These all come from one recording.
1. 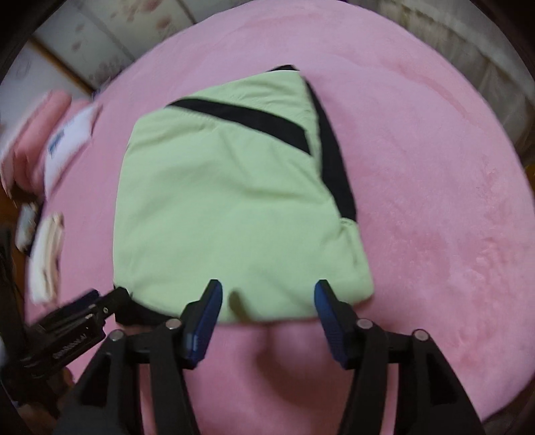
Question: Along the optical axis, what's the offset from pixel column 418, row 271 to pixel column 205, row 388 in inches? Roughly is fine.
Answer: The camera's distance to pixel column 205, row 388 is greater than its distance to pixel column 418, row 271 by 1 inch.

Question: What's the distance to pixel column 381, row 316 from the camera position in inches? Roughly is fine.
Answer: As far as I can tell, pixel column 381, row 316 is 5 inches from the camera.

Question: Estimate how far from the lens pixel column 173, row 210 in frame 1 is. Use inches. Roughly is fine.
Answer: Relative to the camera, pixel column 173, row 210 in frame 1 sits at a depth of 8 inches.

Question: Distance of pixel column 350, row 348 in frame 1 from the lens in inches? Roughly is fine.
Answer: Pixel column 350, row 348 in frame 1 lies at roughly 3 inches from the camera.

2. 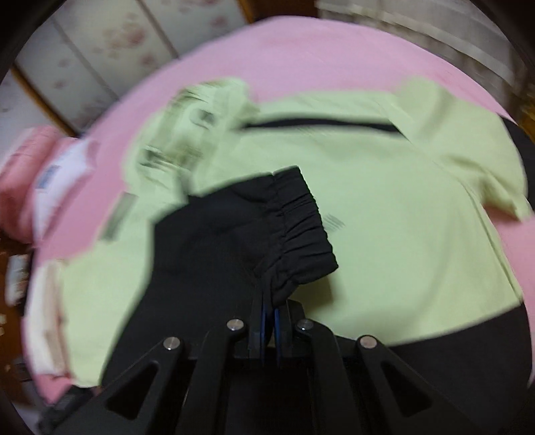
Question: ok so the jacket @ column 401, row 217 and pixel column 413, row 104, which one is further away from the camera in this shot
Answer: In this photo, of the jacket @ column 401, row 217 and pixel column 413, row 104, the more distant one is pixel column 413, row 104.

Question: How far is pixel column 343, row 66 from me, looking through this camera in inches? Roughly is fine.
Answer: As far as I can tell, pixel column 343, row 66 is 11 inches from the camera.

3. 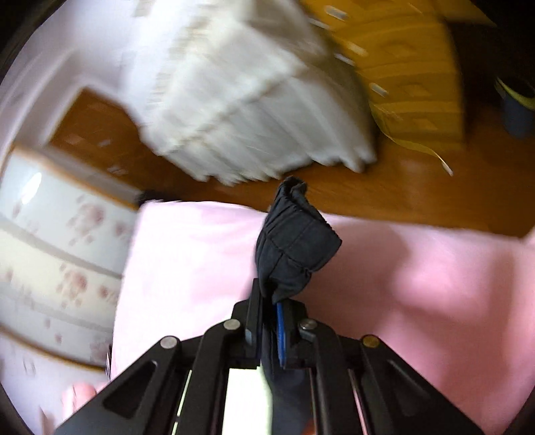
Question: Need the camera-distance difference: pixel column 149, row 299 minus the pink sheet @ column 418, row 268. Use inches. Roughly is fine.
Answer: The front-to-back separation from the pink sheet @ column 418, row 268 back to pixel column 149, row 299 is 17 inches.

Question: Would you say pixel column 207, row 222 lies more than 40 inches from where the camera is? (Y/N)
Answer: N

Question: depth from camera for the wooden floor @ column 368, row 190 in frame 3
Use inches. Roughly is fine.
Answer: The scene depth at the wooden floor @ column 368, row 190 in frame 3 is 29 inches.

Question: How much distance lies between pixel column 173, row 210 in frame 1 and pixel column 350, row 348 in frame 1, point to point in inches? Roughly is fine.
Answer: The straight-line distance between pixel column 173, row 210 in frame 1 and pixel column 350, row 348 in frame 1 is 8 inches.

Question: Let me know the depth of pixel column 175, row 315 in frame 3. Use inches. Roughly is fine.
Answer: The z-distance from the camera to pixel column 175, row 315 in frame 3 is 16 inches.

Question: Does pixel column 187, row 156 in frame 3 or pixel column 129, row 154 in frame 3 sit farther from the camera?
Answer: Comparing pixel column 187, row 156 in frame 3 with pixel column 129, row 154 in frame 3, the object at greater depth is pixel column 129, row 154 in frame 3.

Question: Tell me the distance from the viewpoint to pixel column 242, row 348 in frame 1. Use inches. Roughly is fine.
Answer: The z-distance from the camera to pixel column 242, row 348 in frame 1 is 6 inches.

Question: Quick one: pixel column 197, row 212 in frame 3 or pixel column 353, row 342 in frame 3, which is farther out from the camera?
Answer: Of pixel column 353, row 342 in frame 3 and pixel column 197, row 212 in frame 3, the camera is farther from pixel column 197, row 212 in frame 3.

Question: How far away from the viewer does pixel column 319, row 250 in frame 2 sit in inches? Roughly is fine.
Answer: Seen from the camera, pixel column 319, row 250 in frame 2 lies at a depth of 4 inches.

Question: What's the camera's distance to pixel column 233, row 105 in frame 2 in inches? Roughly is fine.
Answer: As far as I can tell, pixel column 233, row 105 in frame 2 is 10 inches from the camera.

